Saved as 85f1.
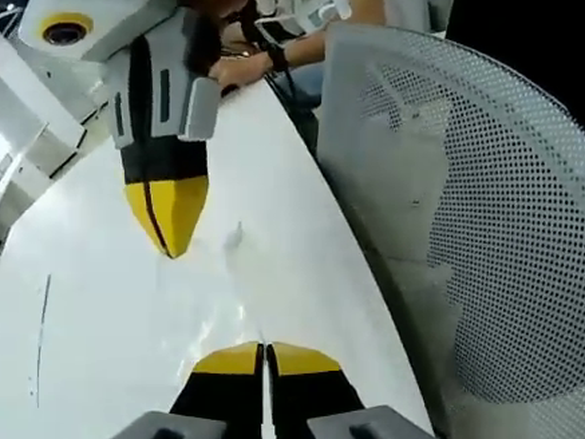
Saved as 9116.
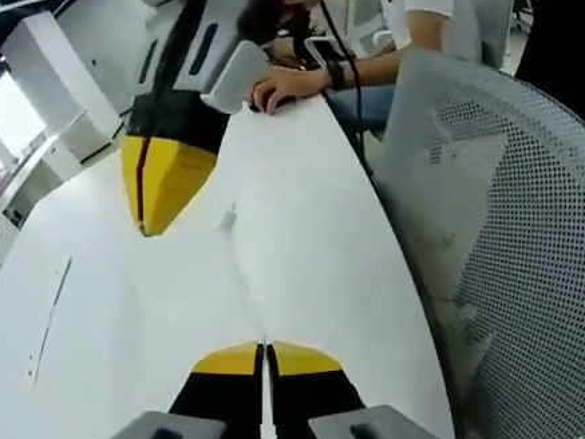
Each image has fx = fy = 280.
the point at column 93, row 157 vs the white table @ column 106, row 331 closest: the white table @ column 106, row 331
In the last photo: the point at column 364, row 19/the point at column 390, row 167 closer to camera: the point at column 390, row 167
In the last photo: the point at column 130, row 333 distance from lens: 30.3cm
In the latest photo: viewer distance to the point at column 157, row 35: 11.7cm
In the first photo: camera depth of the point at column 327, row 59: 26.6cm
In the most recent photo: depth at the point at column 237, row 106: 11.6cm
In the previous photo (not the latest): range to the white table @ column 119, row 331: 30.7cm
